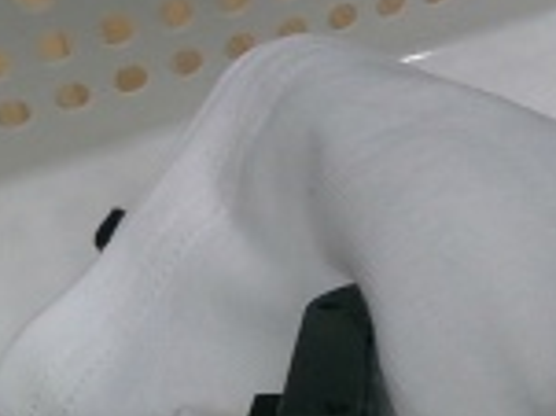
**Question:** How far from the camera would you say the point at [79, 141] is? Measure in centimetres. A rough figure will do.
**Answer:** 23 centimetres.

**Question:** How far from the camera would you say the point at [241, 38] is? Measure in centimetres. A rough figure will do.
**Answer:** 22 centimetres.

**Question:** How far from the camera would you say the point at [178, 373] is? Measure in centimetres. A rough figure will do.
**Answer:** 11 centimetres.

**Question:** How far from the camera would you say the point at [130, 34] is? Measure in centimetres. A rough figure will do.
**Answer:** 21 centimetres.

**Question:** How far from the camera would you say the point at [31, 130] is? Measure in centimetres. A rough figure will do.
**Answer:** 22 centimetres.

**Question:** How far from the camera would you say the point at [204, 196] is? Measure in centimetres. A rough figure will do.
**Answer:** 13 centimetres.

